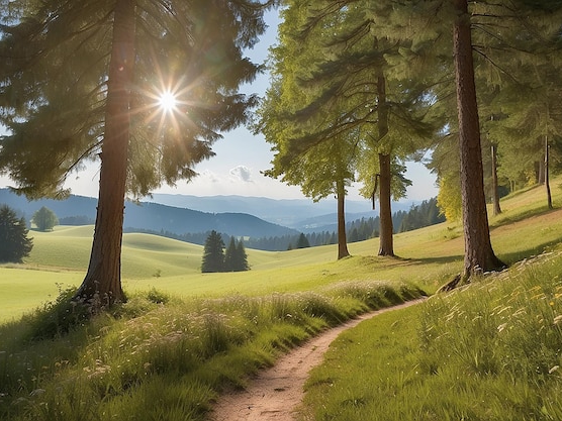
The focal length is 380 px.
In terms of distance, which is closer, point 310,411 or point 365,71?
point 310,411

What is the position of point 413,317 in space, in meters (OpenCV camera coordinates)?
(2.69, 2.17, 7.72)

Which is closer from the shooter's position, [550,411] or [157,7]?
[550,411]

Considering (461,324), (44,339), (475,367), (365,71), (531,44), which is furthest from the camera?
(365,71)

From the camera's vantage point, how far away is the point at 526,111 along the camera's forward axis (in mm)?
23275

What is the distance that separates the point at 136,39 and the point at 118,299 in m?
8.92

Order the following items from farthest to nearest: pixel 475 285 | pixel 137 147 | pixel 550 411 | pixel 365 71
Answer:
pixel 365 71
pixel 137 147
pixel 475 285
pixel 550 411

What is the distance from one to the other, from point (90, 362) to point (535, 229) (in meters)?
21.8

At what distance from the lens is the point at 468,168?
37.4 ft

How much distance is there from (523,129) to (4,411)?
3106 cm

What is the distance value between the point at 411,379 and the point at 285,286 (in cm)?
1640

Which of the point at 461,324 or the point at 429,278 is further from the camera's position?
the point at 429,278

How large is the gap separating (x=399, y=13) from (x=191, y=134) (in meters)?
8.06

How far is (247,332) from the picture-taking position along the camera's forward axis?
7.56 m

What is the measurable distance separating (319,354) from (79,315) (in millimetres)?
6485

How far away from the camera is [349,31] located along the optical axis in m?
16.2

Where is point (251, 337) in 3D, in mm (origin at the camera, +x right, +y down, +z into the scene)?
(-584, 2488, 7398)

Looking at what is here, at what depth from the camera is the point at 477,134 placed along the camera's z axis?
1147 centimetres

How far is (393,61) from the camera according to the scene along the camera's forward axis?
1294 cm

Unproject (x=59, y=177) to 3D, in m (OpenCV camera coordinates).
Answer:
(-8.18, -1.23, 13.84)

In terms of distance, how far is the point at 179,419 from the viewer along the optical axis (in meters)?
3.80

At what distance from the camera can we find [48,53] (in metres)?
11.5

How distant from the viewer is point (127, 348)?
234 inches
